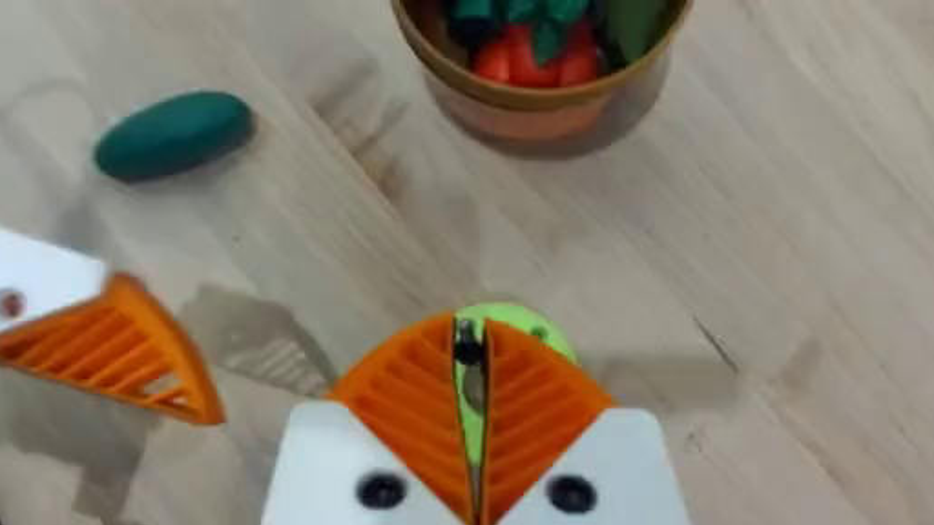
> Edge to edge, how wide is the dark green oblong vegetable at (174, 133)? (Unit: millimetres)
roughly 38 millimetres
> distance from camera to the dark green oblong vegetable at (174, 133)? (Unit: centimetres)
roughly 35.8 centimetres
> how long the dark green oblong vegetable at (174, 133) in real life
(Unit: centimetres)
roughly 9.0 centimetres
